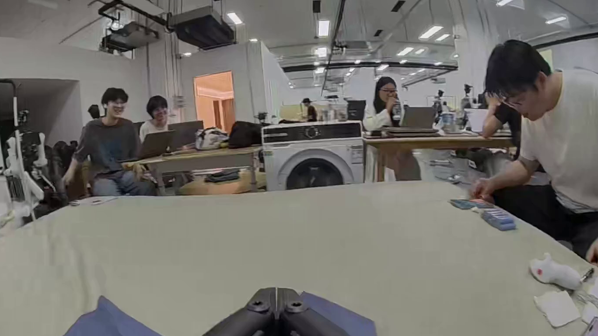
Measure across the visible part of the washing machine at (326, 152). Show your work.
Physical span ≈ 59.0 cm
Opposite edges: (264, 158), (363, 149)
Span in the image = √((363 - 264)² + (158 - 149)²) = 99 px
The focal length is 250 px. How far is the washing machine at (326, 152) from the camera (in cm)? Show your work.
Depth = focal length · physical span / span in the image = 250 · 59.0 / 99 = 149.0 cm
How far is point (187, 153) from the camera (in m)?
1.60
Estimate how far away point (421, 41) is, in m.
6.52
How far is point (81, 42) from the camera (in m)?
4.43
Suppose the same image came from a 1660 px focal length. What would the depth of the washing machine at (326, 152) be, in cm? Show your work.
Depth = focal length · physical span / span in the image = 1660 · 59.0 / 99 = 989.3 cm
